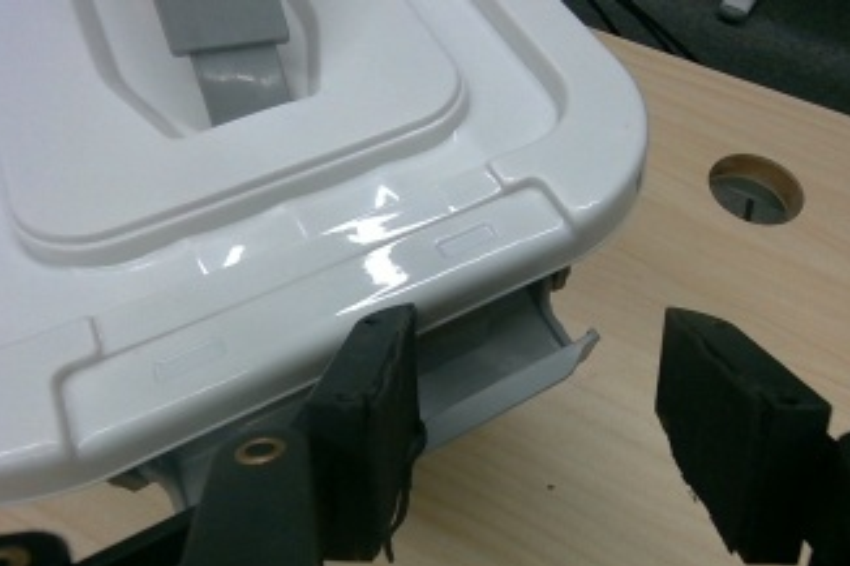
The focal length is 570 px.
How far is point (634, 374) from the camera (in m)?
0.241
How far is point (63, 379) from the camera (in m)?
0.078
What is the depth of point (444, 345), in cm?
11.7
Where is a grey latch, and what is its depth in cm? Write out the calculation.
Location: (228, 32)
Edges: (193, 61), (287, 29)
Size in the image = √((287 - 193)² + (61 - 29)²) = 99 px
Physical size ≈ 2.0 cm
Distance from the camera = focal length × physical size / size in the image = 570 × 2.0 / 99 = 11.5 cm
